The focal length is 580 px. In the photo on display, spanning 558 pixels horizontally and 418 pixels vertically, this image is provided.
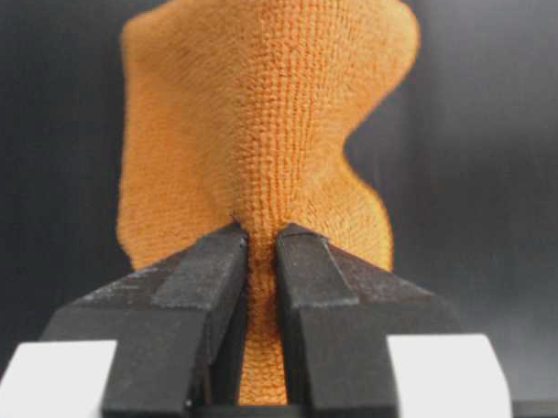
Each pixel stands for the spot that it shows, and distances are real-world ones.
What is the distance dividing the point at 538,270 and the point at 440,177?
0.260 feet

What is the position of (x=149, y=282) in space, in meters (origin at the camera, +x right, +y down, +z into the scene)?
(-0.023, 0.013, 0.105)

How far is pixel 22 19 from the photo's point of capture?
0.37 metres

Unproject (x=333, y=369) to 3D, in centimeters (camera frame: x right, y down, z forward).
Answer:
(0.8, 2.4, 8.8)

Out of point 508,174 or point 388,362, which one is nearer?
point 388,362

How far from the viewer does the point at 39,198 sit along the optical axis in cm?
36.1

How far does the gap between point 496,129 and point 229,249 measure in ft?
0.89

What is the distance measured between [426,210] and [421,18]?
118 millimetres

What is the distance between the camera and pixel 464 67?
1.161ft

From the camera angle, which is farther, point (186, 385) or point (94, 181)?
point (94, 181)

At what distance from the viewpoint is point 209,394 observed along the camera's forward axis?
0.09 meters

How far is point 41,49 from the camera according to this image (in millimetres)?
367

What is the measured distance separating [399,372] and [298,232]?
6.0 centimetres

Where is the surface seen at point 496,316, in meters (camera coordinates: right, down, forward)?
(0.128, 0.064, 0.346)

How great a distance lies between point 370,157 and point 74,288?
198 millimetres

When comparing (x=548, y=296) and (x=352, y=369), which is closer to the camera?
(x=352, y=369)

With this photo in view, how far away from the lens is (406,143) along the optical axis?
0.35m

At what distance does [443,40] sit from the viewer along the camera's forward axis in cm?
35.5

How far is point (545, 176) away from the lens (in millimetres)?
349

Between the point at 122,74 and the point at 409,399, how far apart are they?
0.32m

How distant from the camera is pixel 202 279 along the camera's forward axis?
0.354 feet
